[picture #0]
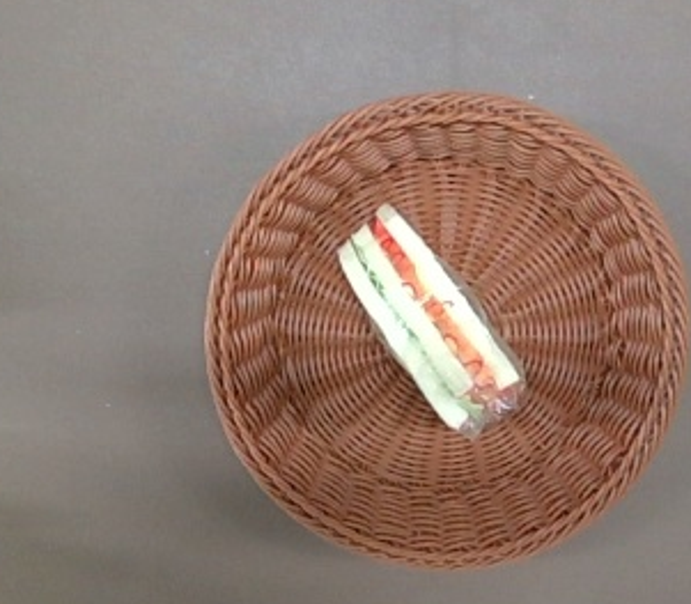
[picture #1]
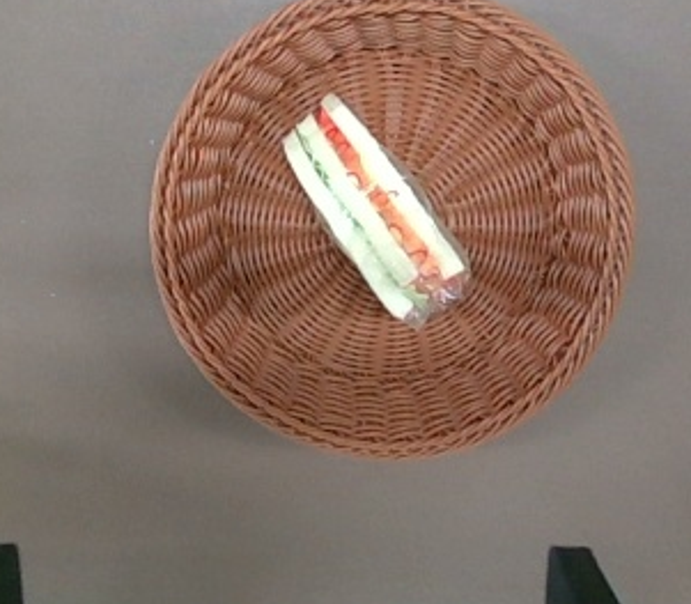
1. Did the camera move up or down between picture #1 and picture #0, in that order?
up
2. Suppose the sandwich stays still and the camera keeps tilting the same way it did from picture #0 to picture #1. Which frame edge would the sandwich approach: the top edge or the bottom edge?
the top edge
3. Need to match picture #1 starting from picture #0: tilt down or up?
down
